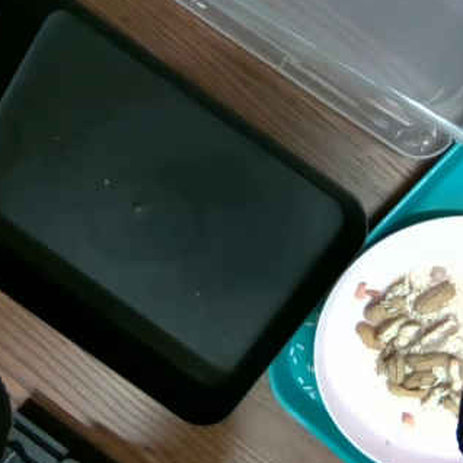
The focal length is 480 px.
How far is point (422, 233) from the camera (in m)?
0.302
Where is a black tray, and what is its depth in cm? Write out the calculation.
Location: (93, 185)
Opposite edges: (40, 316), (199, 91)
Size in the image = sqrt((199 - 40)^2 + (316 - 91)^2) = 276 px
True size: about 19.4 cm
Depth = focal length * true size / size in the image = 480 * 19.4 / 276 = 33.7 cm
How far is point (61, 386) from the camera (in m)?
0.370
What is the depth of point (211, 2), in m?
0.307
